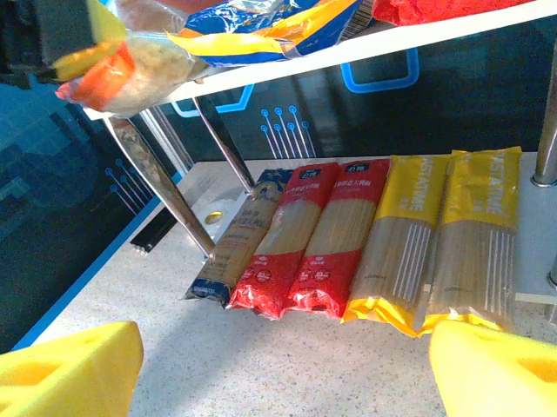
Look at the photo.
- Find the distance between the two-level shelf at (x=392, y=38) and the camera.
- 0.219 m
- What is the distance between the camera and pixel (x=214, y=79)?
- 0.293 m
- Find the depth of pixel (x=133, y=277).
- 0.700 m
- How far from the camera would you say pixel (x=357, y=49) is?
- 0.232 m
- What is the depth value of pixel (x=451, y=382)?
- 0.083 m
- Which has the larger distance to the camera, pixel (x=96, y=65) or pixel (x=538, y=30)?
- pixel (x=538, y=30)
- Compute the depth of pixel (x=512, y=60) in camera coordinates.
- 0.496 m
